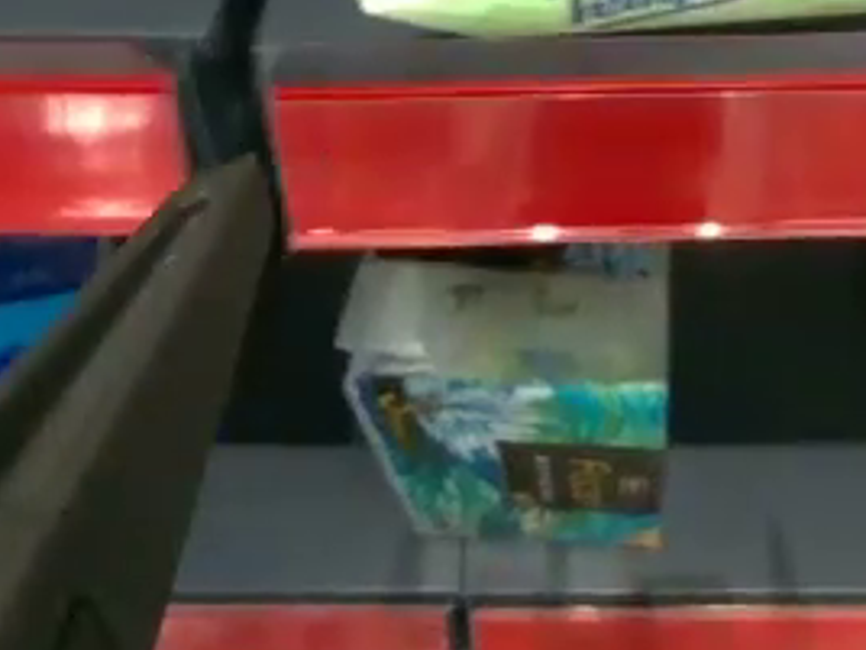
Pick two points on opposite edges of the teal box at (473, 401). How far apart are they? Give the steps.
Actual size ≈ 13.4 cm
Opposite edges: (349, 398), (665, 406)
Size in the image = √((665 − 349)² + (406 − 398)²) = 316 px
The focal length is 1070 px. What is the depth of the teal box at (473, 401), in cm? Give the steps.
Distance from the camera = focal length × actual size / size in the image = 1070 × 13.4 / 316 = 45.4 cm
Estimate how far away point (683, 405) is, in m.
0.633
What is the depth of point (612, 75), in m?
0.224
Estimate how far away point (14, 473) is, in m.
0.081
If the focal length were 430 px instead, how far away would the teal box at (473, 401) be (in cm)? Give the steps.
Distance from the camera = focal length × actual size / size in the image = 430 × 13.4 / 316 = 18.2 cm
